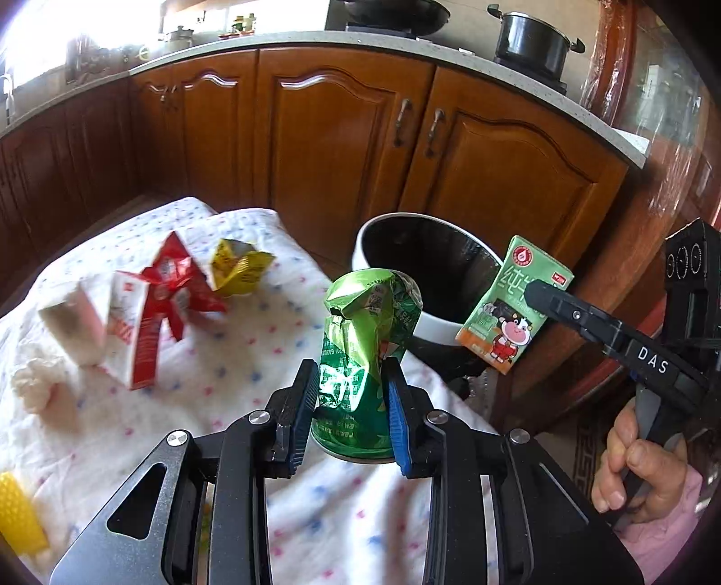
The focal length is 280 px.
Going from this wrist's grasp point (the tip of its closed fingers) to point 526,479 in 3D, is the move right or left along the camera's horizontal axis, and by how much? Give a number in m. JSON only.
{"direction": "right", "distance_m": 0.045}

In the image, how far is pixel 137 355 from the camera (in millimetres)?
152

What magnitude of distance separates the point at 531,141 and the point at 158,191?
143.2 cm

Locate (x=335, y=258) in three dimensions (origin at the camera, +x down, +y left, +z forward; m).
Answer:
(-0.110, 0.034, 0.803)

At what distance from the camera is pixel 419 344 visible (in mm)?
249

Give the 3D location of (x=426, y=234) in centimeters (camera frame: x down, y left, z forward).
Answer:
(-8.7, -11.1, 37.4)

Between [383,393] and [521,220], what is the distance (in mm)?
559

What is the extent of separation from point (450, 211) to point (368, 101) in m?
0.299

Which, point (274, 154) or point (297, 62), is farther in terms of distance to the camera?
point (274, 154)

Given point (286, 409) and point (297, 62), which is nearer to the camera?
point (286, 409)

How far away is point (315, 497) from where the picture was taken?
5.67 inches

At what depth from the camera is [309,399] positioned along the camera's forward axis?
94mm

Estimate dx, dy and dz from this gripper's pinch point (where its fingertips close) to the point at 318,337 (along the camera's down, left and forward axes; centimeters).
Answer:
(0.0, 2.3, 9.9)

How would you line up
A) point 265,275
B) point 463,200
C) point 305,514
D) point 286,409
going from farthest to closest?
1. point 463,200
2. point 265,275
3. point 305,514
4. point 286,409

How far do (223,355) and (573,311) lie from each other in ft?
0.848

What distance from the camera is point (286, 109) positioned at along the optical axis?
1.845ft

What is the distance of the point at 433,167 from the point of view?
51.6cm

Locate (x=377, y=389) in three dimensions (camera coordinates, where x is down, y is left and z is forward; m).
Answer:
(0.035, -0.011, 0.100)

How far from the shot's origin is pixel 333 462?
16.4 cm

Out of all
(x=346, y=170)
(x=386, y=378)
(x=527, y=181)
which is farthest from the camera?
(x=346, y=170)

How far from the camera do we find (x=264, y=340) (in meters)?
0.223

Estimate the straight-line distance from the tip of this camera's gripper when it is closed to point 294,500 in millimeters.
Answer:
103

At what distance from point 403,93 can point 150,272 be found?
20.84 inches

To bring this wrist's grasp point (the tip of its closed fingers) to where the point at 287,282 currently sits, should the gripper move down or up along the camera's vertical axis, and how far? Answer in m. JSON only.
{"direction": "up", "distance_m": 0.048}

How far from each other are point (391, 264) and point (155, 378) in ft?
1.054

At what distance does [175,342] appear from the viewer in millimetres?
204

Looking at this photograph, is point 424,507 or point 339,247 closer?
point 424,507
